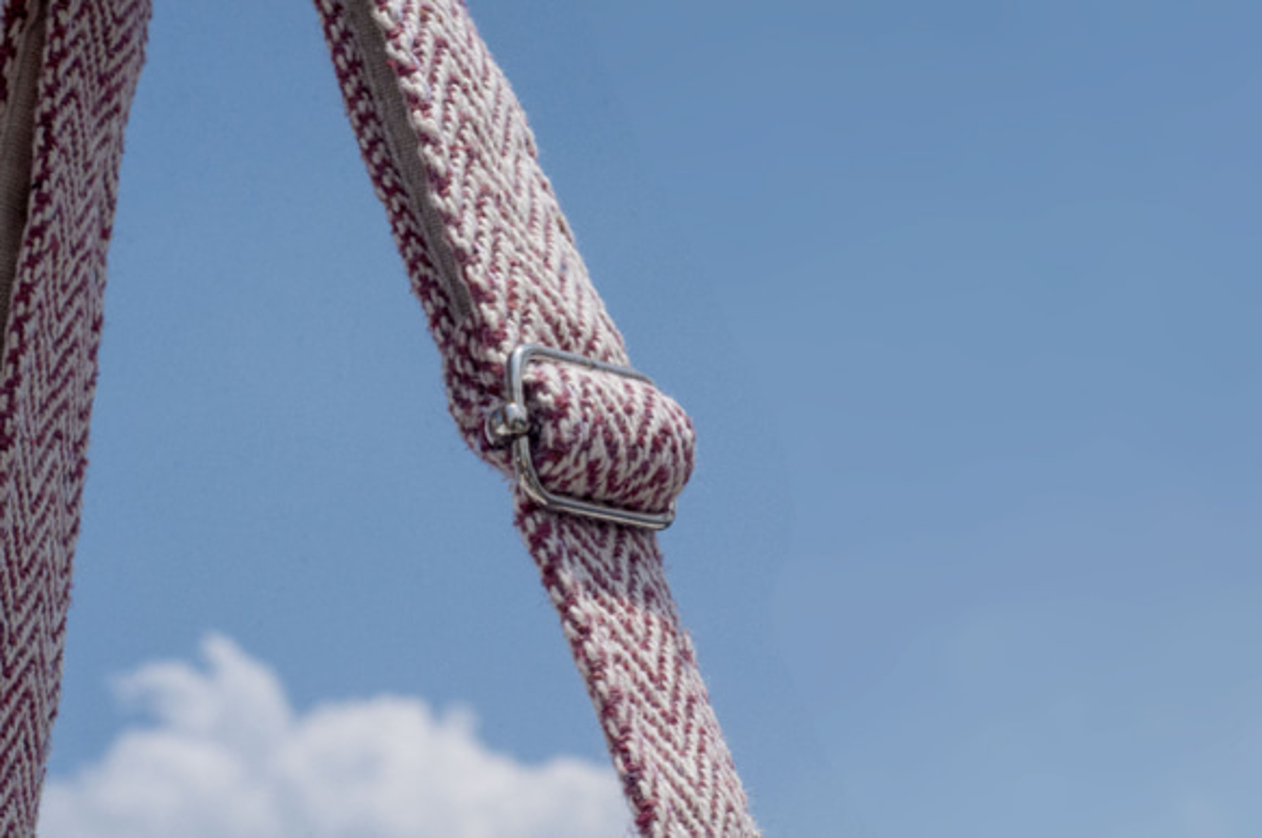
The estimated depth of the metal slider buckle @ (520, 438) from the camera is 481 millimeters.
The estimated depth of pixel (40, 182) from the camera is 580 millimeters.
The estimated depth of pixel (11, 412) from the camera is 580 millimeters.
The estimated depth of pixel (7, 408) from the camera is 581 millimeters.
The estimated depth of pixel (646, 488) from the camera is 498 millimeters.
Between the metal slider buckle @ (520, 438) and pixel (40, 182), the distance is 154 millimeters.
